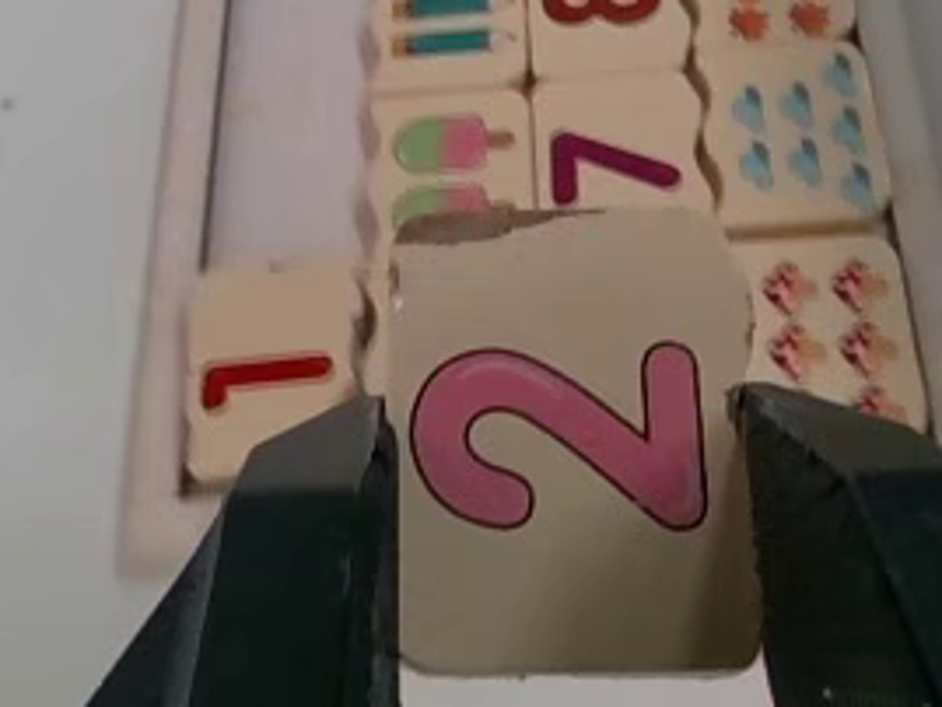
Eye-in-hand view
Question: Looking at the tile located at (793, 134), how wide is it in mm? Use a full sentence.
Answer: The tile located at (793, 134) is roughly 28 mm across.

